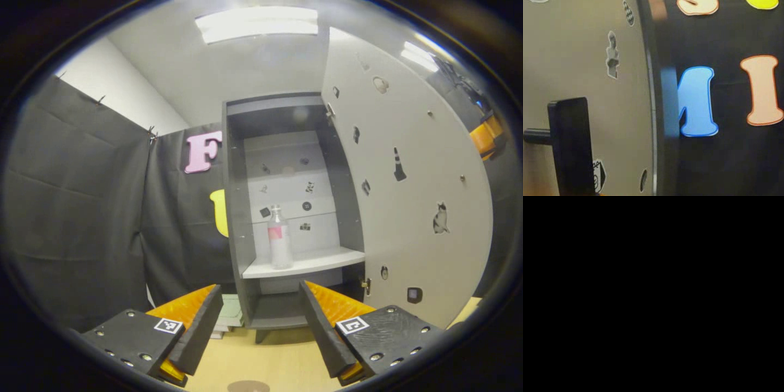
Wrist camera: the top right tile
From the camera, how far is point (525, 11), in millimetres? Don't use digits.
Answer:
One hundred ten millimetres.
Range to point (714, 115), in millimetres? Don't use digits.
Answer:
Eight hundred twenty-six millimetres.
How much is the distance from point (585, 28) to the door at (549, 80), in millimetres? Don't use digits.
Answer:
Eighty millimetres.
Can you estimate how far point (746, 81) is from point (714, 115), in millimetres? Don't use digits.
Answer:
One hundred ninety-nine millimetres.
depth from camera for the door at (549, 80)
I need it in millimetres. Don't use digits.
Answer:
One hundred thirty-one millimetres.
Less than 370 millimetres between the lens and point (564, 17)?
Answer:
Yes.
